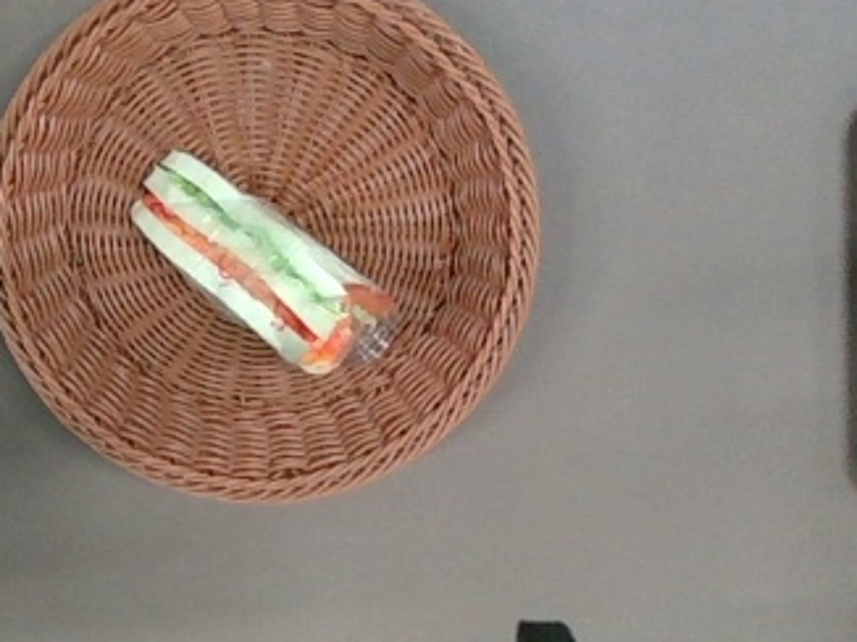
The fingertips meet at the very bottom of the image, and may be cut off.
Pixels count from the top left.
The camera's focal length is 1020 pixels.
[INFO] lateral correction for the basket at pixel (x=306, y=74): 1.9 centimetres to the right
[INFO] depth of the basket: 55.6 centimetres
